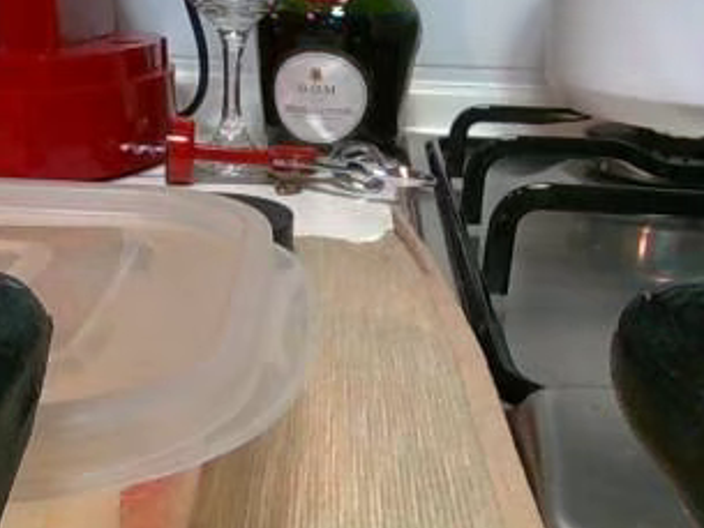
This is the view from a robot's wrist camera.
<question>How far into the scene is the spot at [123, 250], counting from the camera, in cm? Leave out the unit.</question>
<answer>22.2</answer>
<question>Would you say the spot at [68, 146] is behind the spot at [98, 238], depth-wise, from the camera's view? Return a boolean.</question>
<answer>True</answer>
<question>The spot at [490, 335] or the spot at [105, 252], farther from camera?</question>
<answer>spot at [490, 335]</answer>
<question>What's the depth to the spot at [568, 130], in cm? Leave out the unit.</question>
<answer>51.6</answer>
